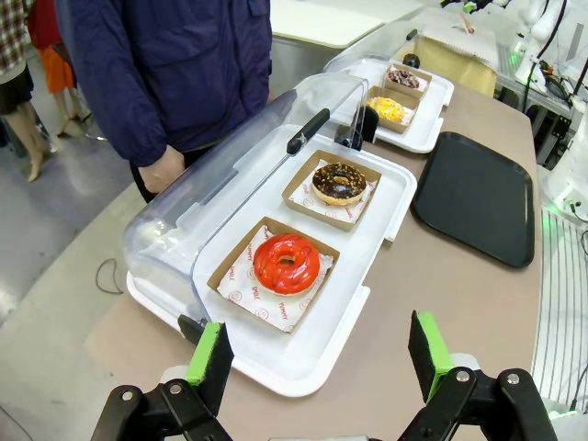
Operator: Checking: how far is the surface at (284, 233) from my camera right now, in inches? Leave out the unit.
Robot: 19.4
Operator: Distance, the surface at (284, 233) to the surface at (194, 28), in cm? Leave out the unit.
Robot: 37.6
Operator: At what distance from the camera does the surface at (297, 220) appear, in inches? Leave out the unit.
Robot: 21.2
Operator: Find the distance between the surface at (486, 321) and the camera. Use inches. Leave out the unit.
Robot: 17.7
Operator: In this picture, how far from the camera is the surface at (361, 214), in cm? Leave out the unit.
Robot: 54.7
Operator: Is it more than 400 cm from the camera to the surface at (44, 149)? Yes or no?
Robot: no
